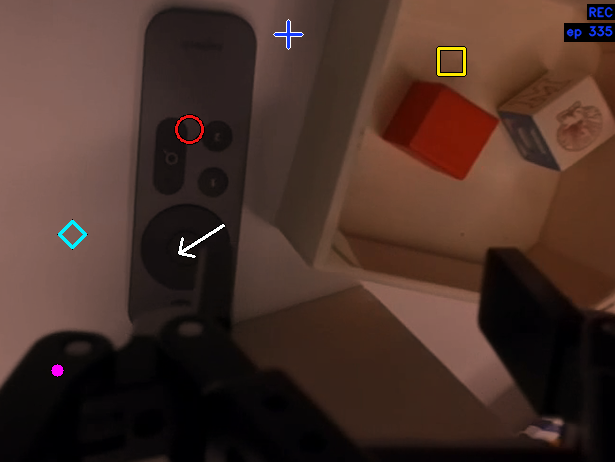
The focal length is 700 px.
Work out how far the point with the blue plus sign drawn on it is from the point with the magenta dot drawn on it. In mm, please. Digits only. 220
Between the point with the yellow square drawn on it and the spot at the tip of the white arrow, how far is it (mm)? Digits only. 147
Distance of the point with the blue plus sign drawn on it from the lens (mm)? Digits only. 296
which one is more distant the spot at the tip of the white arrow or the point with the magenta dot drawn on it spot at the tip of the white arrow
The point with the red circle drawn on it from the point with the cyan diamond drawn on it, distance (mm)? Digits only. 68
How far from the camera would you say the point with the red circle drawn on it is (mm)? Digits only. 290
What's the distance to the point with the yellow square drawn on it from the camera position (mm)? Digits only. 315
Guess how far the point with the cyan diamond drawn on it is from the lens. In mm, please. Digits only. 290
